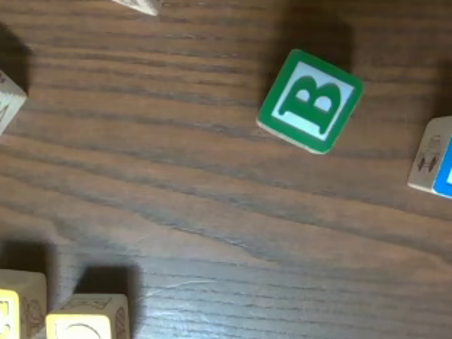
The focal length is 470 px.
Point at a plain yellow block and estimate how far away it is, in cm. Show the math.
Position in the image: (90, 325)
Edges: (47, 336), (130, 336)
Apparent span = 130 − 47 = 83 px
True span ≈ 3.8 cm
Depth = focal length × true span / apparent span = 470 × 3.8 / 83 = 21.5 cm
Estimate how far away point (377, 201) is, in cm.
20.5
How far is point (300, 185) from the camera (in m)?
0.210
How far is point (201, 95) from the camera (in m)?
0.212
